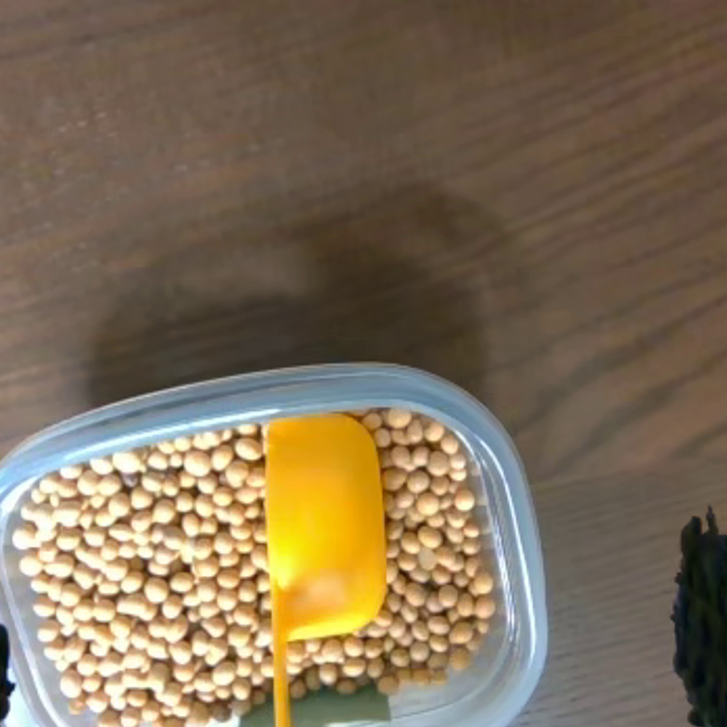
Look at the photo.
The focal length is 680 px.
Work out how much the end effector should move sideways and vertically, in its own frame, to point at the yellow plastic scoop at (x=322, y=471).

Move the gripper 0.2 cm right and 3.1 cm down.

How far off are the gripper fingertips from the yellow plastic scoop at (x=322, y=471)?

9.2 cm from the fingertips.

